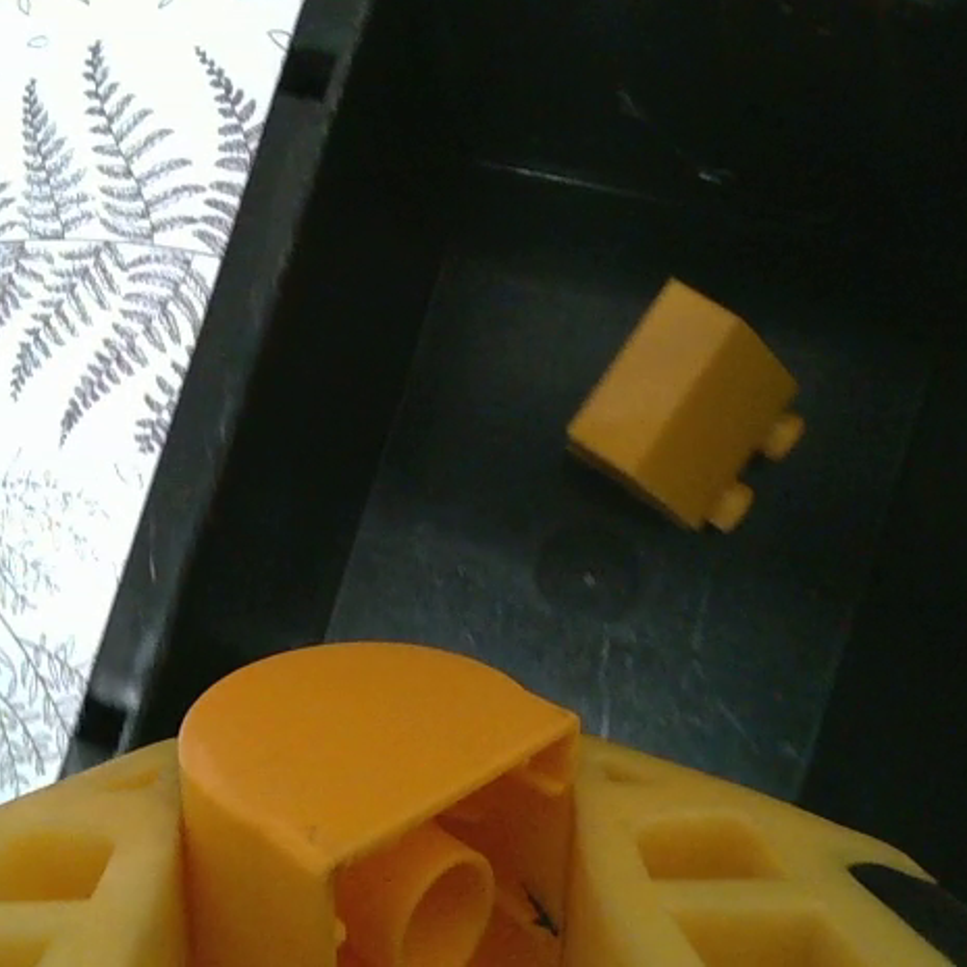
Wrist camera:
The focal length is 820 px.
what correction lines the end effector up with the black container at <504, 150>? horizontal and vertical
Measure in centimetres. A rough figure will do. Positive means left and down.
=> [-3, -6]
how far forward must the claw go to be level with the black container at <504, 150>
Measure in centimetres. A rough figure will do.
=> 11
